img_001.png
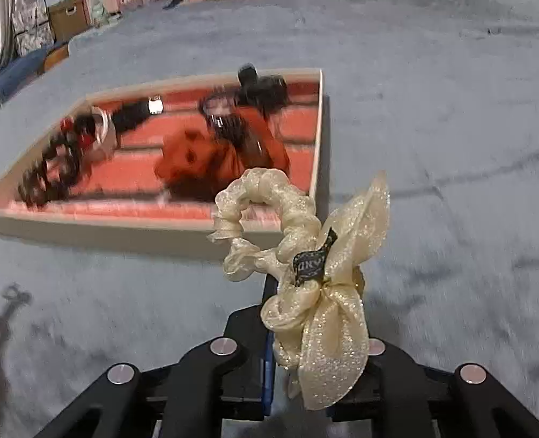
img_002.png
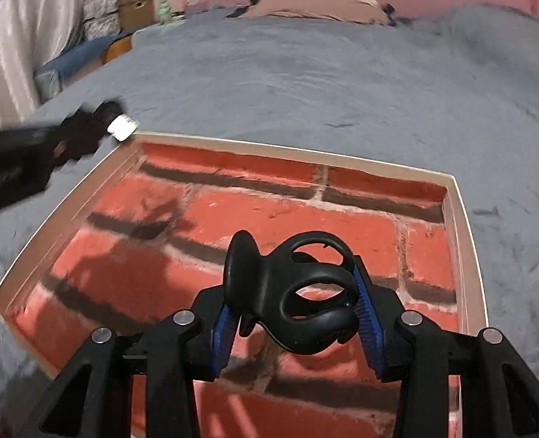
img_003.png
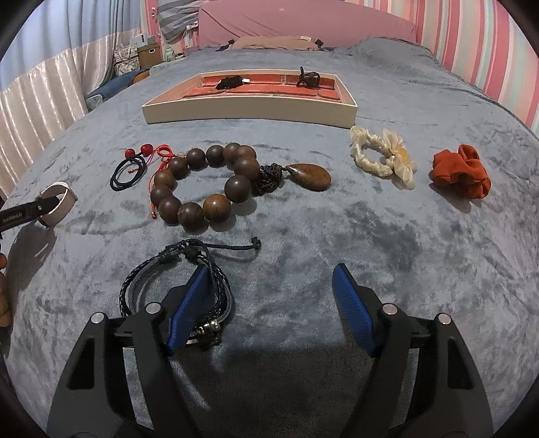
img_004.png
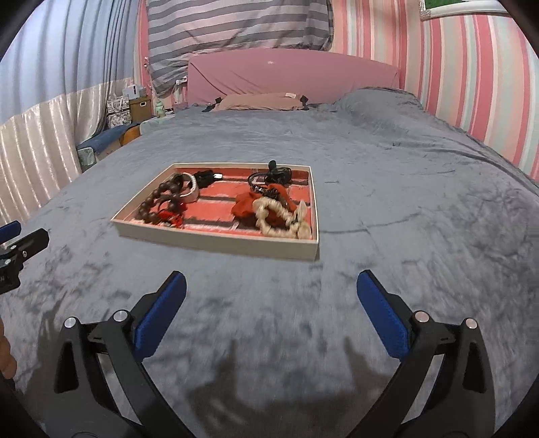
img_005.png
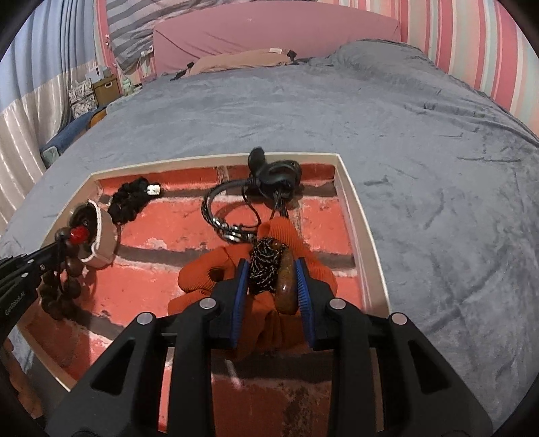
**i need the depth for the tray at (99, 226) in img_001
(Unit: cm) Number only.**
19.5

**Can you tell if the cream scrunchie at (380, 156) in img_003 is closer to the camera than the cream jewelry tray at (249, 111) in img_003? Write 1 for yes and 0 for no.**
1

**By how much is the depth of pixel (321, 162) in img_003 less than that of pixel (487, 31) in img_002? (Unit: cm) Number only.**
47.9

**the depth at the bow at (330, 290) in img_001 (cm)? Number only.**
8.2

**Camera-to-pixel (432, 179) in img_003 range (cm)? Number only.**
18.5

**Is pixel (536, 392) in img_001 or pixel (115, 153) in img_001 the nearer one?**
pixel (536, 392) in img_001

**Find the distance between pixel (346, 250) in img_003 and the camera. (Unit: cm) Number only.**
13.6

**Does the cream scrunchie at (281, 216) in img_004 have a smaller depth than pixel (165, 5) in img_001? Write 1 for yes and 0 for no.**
1

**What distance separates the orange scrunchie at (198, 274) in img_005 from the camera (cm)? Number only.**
10.5

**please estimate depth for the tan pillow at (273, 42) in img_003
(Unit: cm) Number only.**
120.5

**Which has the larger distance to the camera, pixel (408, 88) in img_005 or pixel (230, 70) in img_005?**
pixel (230, 70) in img_005

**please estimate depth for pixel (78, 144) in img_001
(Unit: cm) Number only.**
29.1

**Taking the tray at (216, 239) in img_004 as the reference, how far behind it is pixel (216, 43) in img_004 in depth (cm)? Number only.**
112.7

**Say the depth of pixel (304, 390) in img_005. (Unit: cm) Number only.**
8.7

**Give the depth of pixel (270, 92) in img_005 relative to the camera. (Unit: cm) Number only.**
48.9

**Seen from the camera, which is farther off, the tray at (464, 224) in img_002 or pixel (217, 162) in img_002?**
pixel (217, 162) in img_002

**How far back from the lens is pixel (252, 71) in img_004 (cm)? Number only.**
151.8

